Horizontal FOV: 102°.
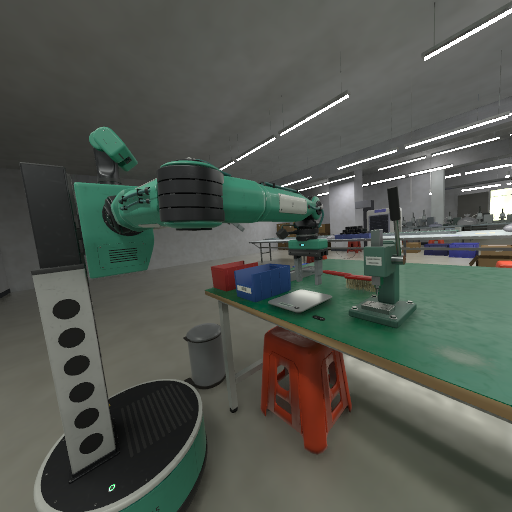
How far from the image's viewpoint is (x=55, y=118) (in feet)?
11.347

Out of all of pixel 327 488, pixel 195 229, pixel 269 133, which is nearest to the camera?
pixel 195 229

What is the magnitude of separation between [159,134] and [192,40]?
2354mm

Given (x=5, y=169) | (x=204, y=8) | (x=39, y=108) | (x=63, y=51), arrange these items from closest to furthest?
(x=204, y=8) < (x=63, y=51) < (x=39, y=108) < (x=5, y=169)

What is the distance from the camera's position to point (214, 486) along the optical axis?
86.4cm

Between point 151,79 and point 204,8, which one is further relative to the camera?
point 151,79

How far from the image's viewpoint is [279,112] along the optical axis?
3.819 meters

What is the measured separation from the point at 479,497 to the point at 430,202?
32.138ft

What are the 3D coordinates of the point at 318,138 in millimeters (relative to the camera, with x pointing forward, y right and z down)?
(5071, 1533, -2882)

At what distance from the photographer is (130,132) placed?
4089 millimetres

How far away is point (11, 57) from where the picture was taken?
2.314 metres

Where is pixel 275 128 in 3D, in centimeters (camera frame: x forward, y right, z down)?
(440.3, 41.5, -271.5)

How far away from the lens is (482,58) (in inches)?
114.26

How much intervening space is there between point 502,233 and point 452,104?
115.37 inches

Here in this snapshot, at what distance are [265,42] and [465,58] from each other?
2.862m

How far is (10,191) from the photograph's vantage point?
539.5cm

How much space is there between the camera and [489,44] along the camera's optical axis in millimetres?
2672

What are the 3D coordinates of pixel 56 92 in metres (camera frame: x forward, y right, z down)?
(2.886, -2.785, -2.282)

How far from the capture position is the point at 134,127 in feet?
12.871

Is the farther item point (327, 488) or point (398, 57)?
point (398, 57)

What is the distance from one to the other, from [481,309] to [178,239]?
8438 mm

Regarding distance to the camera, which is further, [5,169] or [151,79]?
[5,169]

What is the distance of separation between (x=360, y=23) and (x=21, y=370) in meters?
4.796
